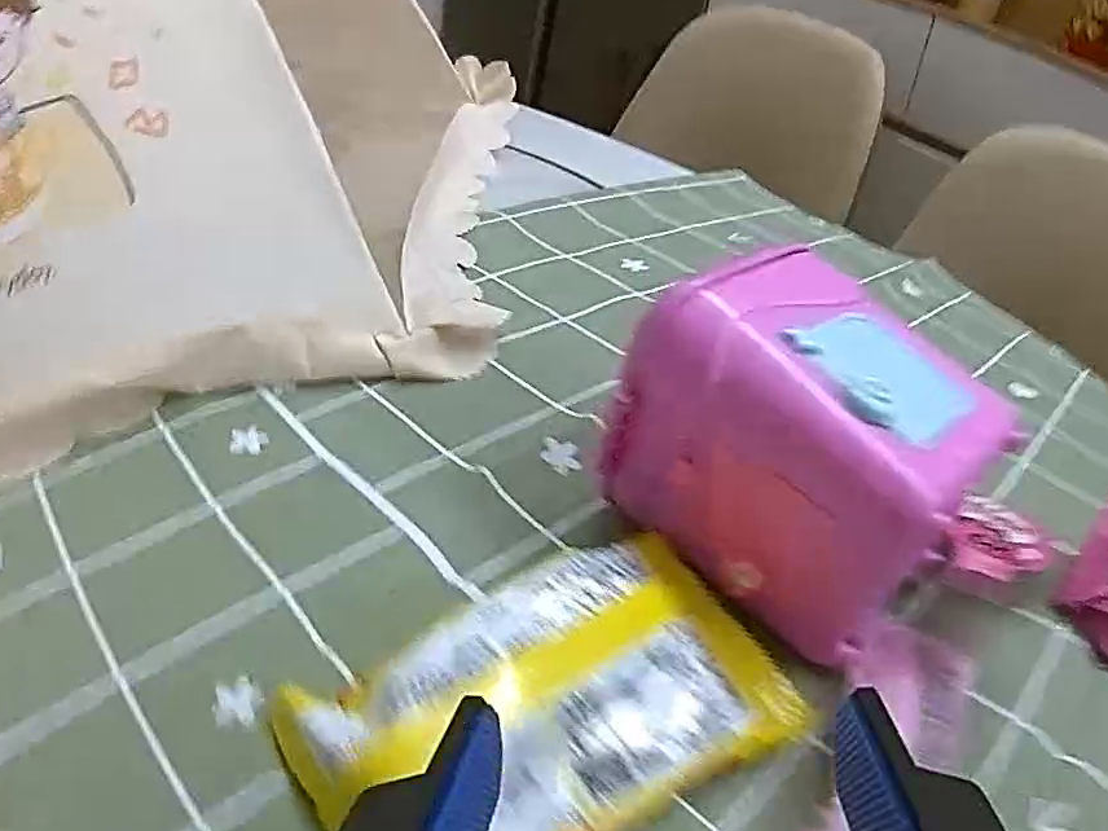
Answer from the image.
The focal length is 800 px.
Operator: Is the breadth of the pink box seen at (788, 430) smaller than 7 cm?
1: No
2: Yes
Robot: 1
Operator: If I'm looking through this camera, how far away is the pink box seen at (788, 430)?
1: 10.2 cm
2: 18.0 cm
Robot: 2
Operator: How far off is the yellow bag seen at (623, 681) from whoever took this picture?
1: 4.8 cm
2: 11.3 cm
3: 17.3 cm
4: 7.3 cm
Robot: 3
